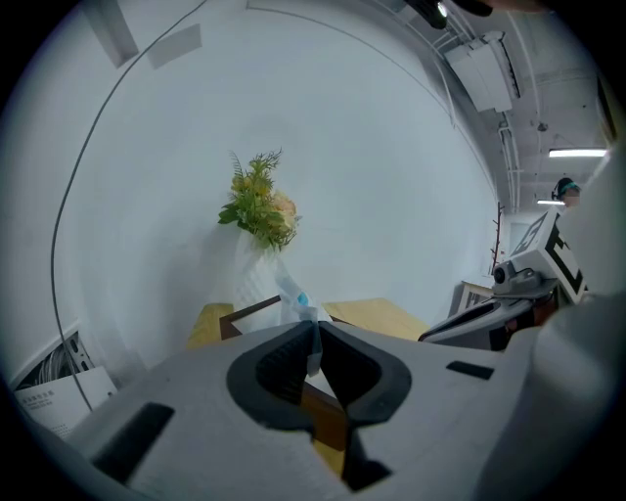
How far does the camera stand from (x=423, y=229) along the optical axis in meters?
0.563

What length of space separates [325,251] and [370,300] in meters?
0.260

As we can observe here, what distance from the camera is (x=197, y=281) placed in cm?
30.3

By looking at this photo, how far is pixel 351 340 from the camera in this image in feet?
0.242

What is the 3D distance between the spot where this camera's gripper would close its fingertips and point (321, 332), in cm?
1.5

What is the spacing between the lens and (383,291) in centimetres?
53.3

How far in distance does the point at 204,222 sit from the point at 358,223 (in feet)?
1.382

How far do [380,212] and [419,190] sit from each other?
0.263m

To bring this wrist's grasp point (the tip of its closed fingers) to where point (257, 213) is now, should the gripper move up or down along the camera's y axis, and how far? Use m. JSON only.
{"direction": "up", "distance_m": 0.115}

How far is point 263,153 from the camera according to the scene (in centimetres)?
32.2

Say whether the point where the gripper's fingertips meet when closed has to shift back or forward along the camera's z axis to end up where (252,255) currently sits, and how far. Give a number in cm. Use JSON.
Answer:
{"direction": "forward", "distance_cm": 14.5}

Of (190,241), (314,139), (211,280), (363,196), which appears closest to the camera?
(190,241)

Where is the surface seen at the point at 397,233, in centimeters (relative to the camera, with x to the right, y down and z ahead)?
(31.6, -6.3, 50.9)

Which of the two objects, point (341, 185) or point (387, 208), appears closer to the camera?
point (341, 185)

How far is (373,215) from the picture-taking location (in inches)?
18.10

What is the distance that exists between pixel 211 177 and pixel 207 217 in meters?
0.096

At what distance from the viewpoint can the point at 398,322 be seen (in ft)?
1.224

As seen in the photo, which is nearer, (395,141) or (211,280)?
(211,280)

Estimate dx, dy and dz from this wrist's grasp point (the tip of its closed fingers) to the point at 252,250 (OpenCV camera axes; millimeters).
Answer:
(-117, -52, 144)

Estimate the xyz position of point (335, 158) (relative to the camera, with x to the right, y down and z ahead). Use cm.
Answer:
(6.6, -27.0, 38.8)

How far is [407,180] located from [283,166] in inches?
18.74

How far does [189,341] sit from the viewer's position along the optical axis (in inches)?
7.74

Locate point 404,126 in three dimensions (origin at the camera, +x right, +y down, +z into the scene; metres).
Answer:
(0.391, -0.532, 0.463)

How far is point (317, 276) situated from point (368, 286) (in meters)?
0.205

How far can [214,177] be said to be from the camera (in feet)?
0.949

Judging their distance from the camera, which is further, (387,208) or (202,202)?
(387,208)

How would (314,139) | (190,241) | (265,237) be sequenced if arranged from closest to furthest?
(265,237), (190,241), (314,139)
